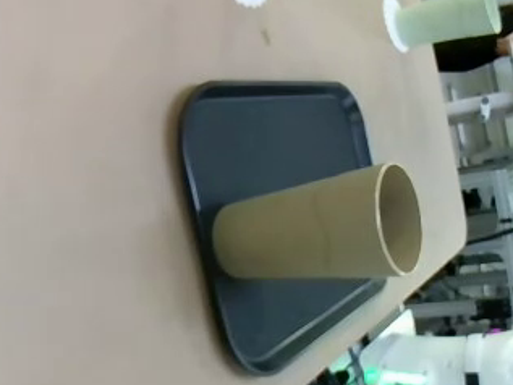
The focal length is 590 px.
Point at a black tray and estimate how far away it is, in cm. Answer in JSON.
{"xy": [253, 136], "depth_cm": 54.5}
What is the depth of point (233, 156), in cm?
51.7
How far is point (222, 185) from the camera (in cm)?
50.1
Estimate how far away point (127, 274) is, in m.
0.403
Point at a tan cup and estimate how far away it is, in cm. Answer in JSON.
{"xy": [350, 225], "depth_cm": 40.6}
